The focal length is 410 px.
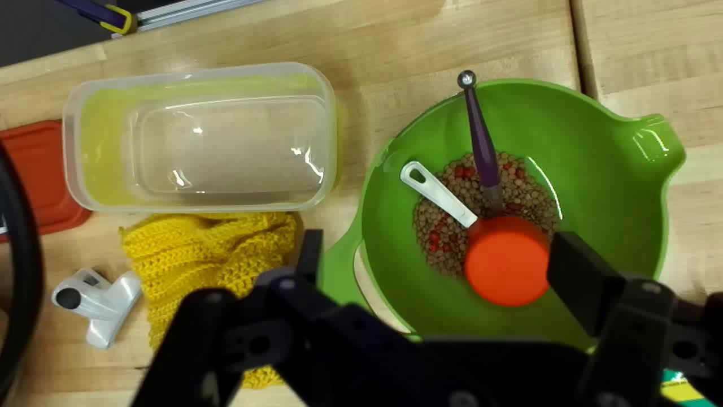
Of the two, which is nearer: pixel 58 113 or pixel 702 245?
pixel 702 245

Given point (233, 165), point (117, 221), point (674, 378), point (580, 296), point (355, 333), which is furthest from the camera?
point (117, 221)

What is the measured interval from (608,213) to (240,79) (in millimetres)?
306

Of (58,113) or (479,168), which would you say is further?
(58,113)

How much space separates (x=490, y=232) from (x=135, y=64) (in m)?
0.383

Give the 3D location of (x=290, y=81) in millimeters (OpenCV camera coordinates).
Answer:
(-61, -104, 352)

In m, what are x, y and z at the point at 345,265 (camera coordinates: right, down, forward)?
(-0.012, 0.044, 0.294)

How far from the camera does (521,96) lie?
27.6 centimetres

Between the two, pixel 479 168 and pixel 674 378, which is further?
pixel 674 378

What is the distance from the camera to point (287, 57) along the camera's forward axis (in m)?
0.386

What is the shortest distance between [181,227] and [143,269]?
0.072 metres

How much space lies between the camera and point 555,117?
28.8 centimetres

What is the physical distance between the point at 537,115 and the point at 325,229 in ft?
0.662

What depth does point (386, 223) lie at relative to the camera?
1.067 ft

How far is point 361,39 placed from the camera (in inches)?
14.59

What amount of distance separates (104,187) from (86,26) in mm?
241

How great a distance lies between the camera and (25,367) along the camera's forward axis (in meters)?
0.469

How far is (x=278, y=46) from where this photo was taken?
1.273ft

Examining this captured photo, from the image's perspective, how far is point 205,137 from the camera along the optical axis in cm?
40.5

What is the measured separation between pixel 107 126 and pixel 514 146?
0.375m

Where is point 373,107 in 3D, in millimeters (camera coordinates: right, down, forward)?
(10, -87, 371)

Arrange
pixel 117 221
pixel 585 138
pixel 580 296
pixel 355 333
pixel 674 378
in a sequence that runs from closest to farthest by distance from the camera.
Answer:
pixel 355 333 < pixel 580 296 < pixel 585 138 < pixel 674 378 < pixel 117 221

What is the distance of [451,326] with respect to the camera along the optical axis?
317 mm
